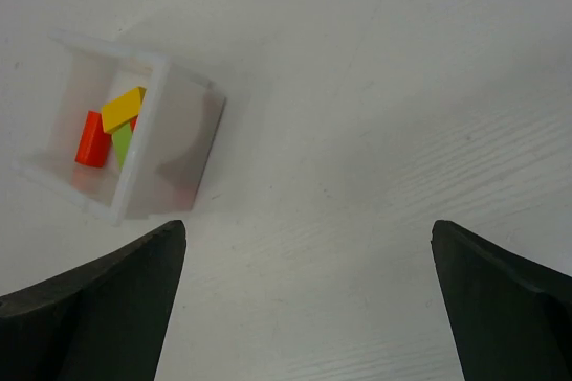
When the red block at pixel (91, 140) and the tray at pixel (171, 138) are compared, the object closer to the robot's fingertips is the tray.
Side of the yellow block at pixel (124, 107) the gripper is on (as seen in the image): right
